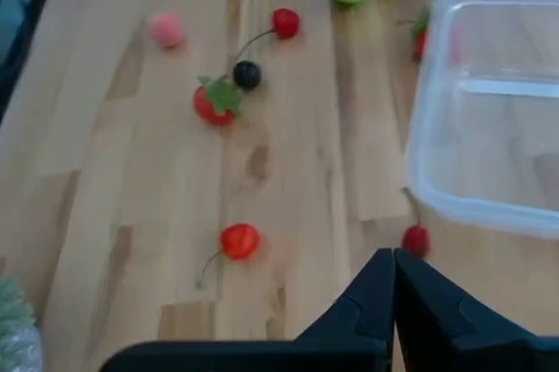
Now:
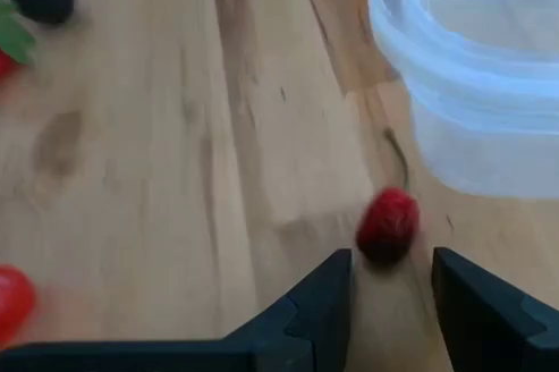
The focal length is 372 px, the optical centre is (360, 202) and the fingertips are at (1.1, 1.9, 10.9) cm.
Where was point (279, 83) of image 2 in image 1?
[368, 142]
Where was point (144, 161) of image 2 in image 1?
[299, 179]
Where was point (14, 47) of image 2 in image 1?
[233, 105]
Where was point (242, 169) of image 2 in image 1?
[346, 189]
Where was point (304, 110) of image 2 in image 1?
[380, 160]
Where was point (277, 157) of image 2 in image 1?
[363, 185]
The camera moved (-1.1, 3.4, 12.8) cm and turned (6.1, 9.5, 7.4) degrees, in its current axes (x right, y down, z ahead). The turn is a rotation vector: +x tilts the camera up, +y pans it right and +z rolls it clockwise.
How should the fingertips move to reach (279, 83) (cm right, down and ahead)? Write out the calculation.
In image 1: (368, 142)
Lens distortion: small
Without the rotation = (368, 142) rotated by (-6.1, -9.5, -7.4) degrees = (301, 185)
Shift in y = 185 - 83 = 102 px
Pixels from centre = 185 - 202 = -17 px
Depth = (focal length * move down - pixels from centre * move ahead) / shift = (372 * 3.4 - (-17) * 12.8) / 102 = (1264.8 - (-217.6)) / 102 = 1482.4 / 102 = 14.5 cm
Right of the camera = (x - centre x) * depth / focal length = (279 - 360) * 14.5 / 372 = -3.2 cm
Down from the camera = (y - centre y) * depth / focal length = (83 - 202) * 14.5 / 372 = -4.6 cm
Offset = (right, down, depth) - fingertips = (-3.2, -4.6, 14.5) - (1.1, 1.9, 10.9) = (-4.3, -6.5, 3.6) cm
Would closing now pinch that exact spot? no
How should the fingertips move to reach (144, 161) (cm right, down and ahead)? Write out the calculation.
In image 1: (299, 179)
Lens distortion: small
Without the rotation = (299, 179) rotated by (-6.1, -9.5, -7.4) degrees = (233, 231)
Shift in x = 233 - 144 = 89 px
Pixels from centre = 233 - 360 = -127 px
Depth = (focal length * move right - pixels from centre * move ahead) / shift = (372 * (-1.1) - (-127) * 12.8) / 89 = (-409.2 - (-1625.6)) / 89 = 1216.4 / 89 = 13.7 cm
Right of the camera = (x - centre x) * depth / focal length = (144 - 360) * 13.7 / 372 = -8.0 cm
Down from the camera = (y - centre y) * depth / focal length = (161 - 202) * 13.7 / 372 = -1.5 cm
Offset = (right, down, depth) - fingertips = (-8.0, -1.5, 13.7) - (1.1, 1.9, 10.9) = (-9.1, -3.4, 2.8) cm
Would closing now pinch that exact spot? no
